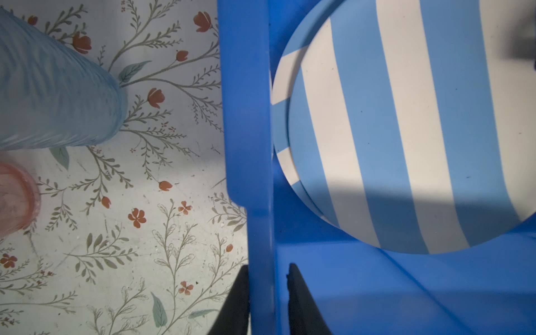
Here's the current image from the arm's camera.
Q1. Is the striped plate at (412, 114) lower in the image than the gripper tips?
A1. No.

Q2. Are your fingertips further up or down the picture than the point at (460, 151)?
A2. Down.

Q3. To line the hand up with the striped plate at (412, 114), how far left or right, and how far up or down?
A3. Right 0.12 metres, up 0.06 metres.

